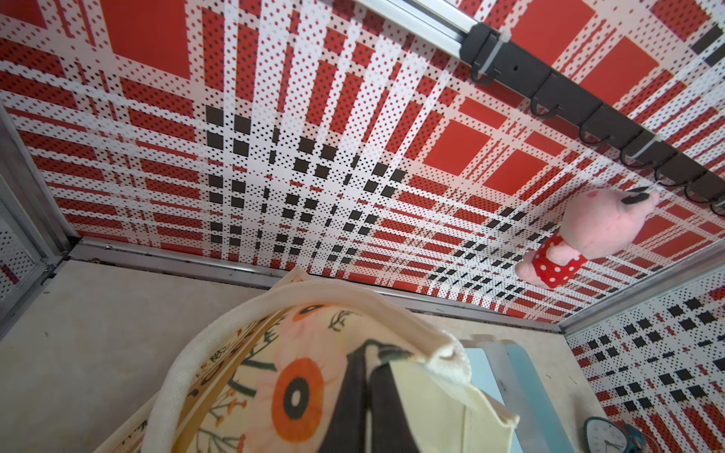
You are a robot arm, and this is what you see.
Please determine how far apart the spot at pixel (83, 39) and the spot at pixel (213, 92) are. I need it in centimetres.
Straight line: 11.0 centimetres.
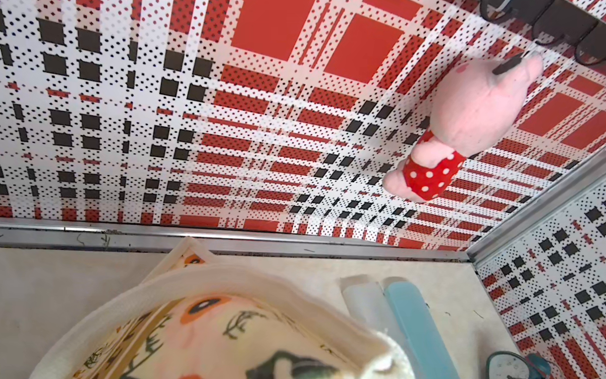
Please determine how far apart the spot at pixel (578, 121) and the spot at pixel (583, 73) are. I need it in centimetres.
Straight line: 11.9 centimetres.
